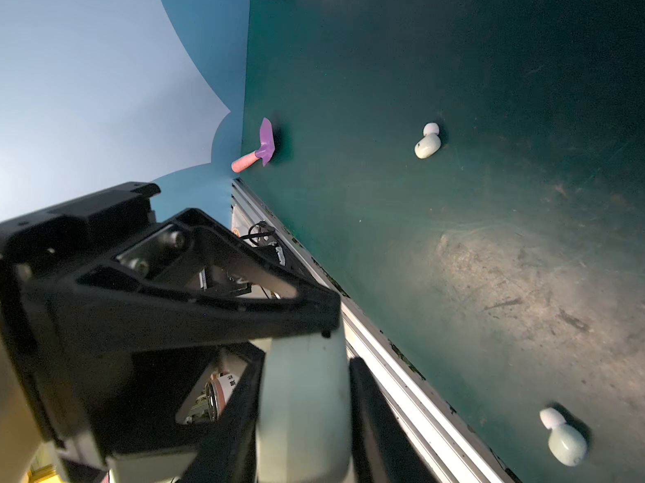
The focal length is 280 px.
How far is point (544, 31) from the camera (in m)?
0.169
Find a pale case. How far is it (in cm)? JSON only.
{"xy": [306, 399], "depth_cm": 7.5}
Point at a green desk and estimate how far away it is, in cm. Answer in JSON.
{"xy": [496, 246], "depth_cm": 20.1}
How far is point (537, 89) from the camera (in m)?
0.175
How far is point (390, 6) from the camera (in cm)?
26.6
